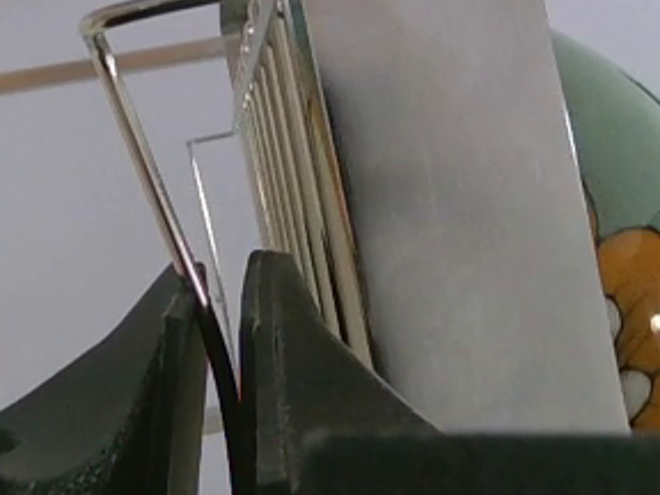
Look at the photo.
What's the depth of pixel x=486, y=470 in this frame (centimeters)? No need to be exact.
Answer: 3
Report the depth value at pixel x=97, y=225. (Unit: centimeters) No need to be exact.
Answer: 83
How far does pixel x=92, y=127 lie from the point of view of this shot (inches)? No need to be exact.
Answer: 32
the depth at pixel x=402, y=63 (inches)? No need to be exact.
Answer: 6
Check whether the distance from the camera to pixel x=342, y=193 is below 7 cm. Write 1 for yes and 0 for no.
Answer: 0
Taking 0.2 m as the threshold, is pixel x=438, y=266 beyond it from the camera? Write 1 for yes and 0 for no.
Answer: 0
